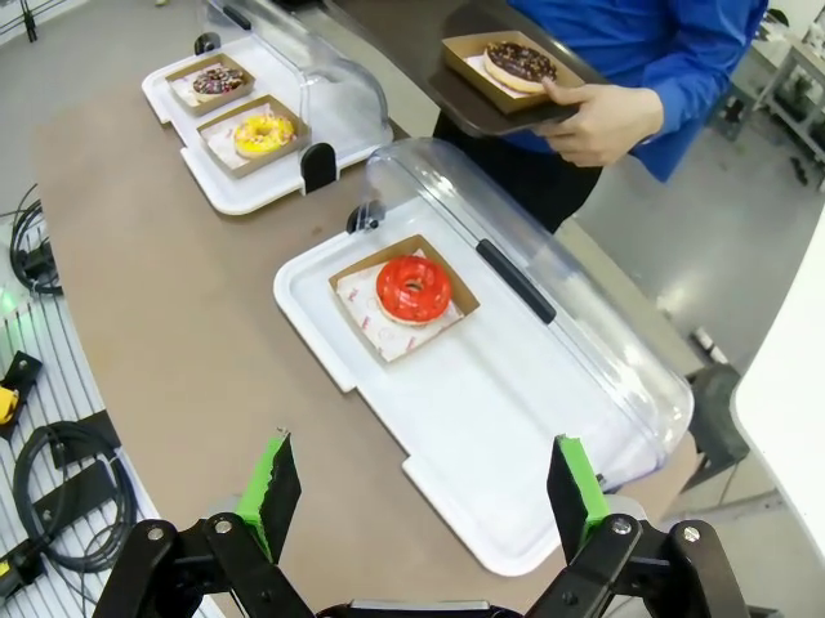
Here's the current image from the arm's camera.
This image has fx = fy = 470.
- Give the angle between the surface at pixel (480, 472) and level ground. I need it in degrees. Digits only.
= 1
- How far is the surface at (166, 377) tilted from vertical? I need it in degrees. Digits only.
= 90
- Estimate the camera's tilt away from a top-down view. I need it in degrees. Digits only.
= 31
